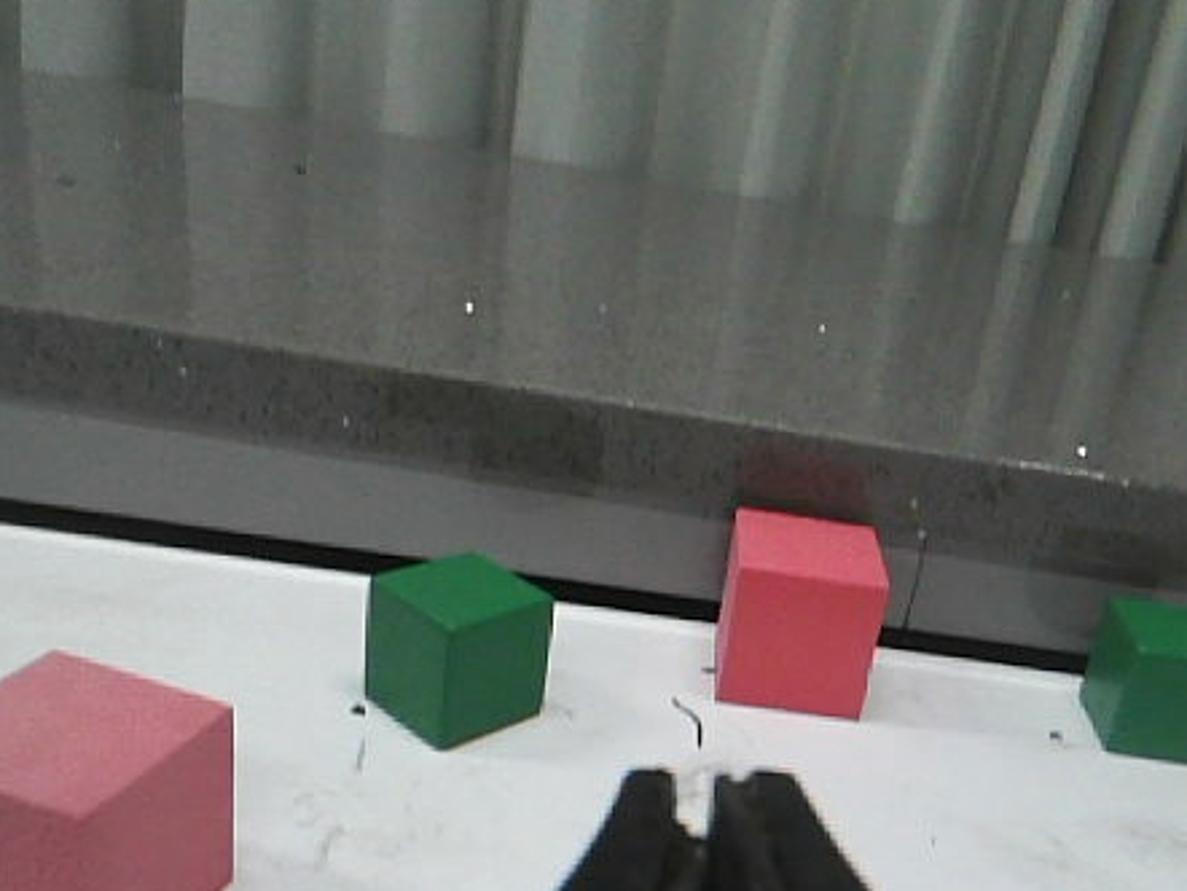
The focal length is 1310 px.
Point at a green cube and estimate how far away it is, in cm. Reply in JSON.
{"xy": [457, 632], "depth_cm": 44.5}
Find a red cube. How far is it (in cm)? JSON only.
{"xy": [57, 806], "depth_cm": 31.2}
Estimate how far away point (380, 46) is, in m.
1.09
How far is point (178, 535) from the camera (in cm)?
58.1
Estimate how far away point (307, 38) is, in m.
1.10
